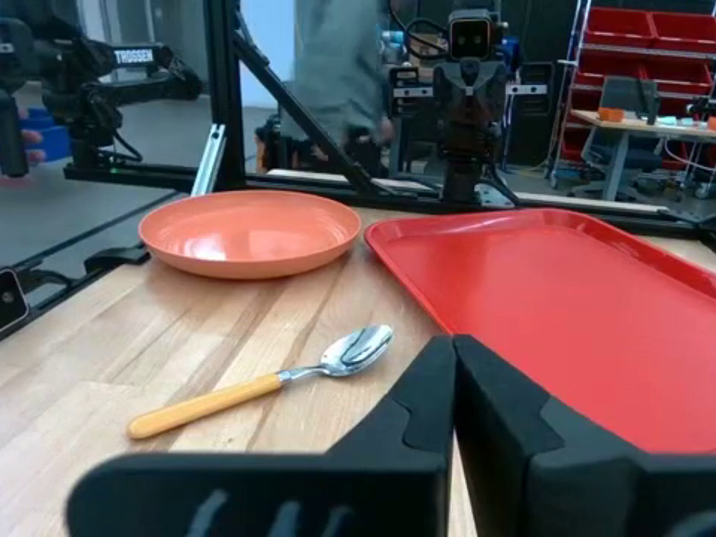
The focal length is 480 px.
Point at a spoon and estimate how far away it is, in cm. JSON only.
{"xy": [358, 348], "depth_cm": 36.8}
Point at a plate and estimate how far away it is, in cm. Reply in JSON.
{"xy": [266, 233], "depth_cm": 60.0}
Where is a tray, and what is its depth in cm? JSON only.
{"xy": [706, 372], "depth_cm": 39.3}
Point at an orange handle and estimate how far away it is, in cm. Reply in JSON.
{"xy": [155, 422], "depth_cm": 29.2}
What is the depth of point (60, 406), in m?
0.30
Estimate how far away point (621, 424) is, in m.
0.33
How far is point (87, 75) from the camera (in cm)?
67.2
